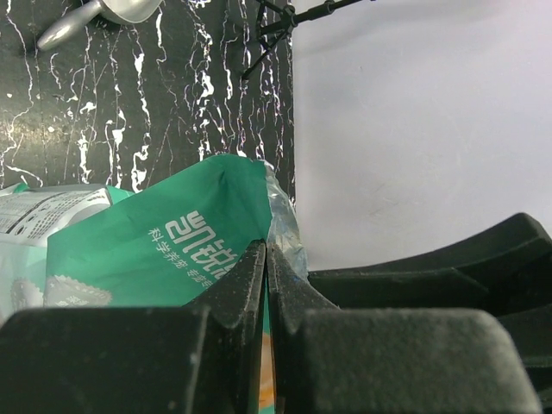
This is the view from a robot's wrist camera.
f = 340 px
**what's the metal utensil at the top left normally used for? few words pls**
Scooping or serving food

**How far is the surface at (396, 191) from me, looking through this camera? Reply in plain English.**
Around 663 mm.

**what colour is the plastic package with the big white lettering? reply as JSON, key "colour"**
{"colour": "green"}

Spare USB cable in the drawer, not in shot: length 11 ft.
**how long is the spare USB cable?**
The spare USB cable is 11 ft long.

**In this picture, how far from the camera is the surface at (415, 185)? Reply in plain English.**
Roughly 640 mm from the viewpoint.

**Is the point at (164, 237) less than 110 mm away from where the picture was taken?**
no

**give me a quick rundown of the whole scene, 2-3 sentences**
A wrist or gripper camera looks past dark gripper parts at a green plastic package with white Chinese lettering. Behind it is a black surface with white marble-like veins, with part of a shiny metal utensil at the top left. A plain pale surface fills the right side, and a thin black object pokes in at the top.

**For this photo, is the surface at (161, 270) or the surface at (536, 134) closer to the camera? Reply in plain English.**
Looks like the surface at (161, 270).

